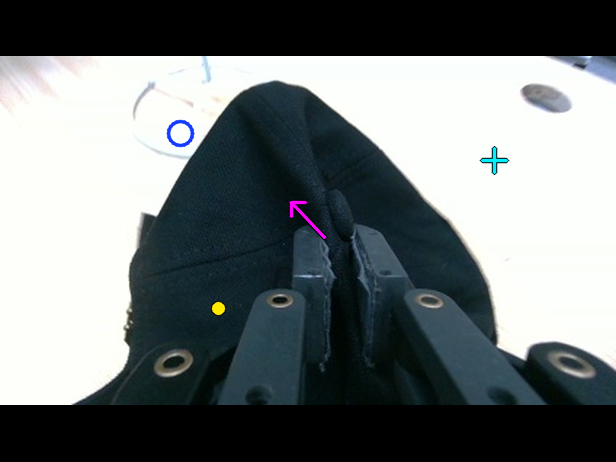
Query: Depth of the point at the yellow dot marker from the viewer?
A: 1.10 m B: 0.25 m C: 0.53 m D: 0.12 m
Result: D: 0.12 m
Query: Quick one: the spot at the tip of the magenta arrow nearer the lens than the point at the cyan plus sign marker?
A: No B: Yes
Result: B: Yes
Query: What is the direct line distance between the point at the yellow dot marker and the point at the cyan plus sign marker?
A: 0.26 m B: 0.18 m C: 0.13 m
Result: A: 0.26 m
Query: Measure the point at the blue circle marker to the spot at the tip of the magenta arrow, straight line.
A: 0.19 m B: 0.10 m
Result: A: 0.19 m
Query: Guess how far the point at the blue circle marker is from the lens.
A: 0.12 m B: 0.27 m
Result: B: 0.27 m
